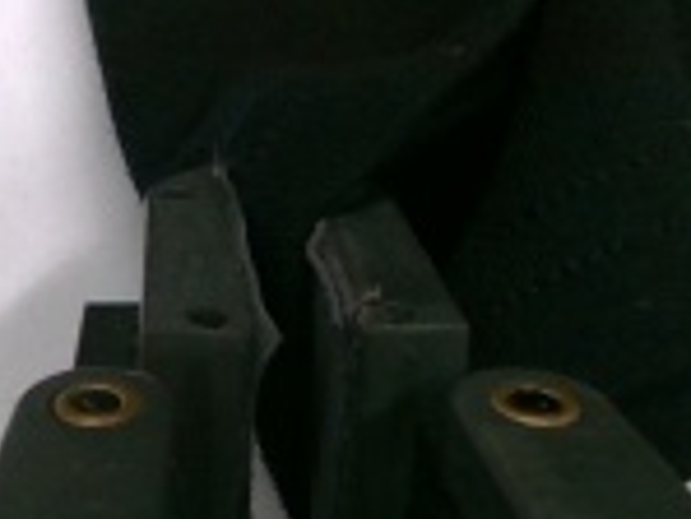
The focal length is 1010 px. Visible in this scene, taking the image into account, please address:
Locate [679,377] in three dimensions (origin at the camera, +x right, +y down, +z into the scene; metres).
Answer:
(0.039, 0.014, 0.126)

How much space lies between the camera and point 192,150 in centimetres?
12.9

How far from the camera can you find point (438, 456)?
83mm

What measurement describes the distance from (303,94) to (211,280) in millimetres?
48

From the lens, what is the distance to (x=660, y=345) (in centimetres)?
12.7

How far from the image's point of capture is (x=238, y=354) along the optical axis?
3.32 inches

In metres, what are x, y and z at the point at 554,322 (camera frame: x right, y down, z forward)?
(0.024, 0.007, 0.124)

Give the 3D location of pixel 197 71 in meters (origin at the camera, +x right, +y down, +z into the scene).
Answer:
(-0.021, -0.026, 0.140)

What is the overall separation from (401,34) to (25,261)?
66 millimetres

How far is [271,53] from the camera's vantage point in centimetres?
14.6

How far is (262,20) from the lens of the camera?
15.0 centimetres

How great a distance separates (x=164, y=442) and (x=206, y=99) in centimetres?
7.6

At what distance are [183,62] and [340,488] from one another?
0.245ft

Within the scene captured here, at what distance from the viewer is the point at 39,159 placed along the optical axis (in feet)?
0.445

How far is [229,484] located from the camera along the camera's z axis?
3.33 inches

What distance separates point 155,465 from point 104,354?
29 mm

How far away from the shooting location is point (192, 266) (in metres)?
0.095

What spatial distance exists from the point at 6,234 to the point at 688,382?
0.088 metres
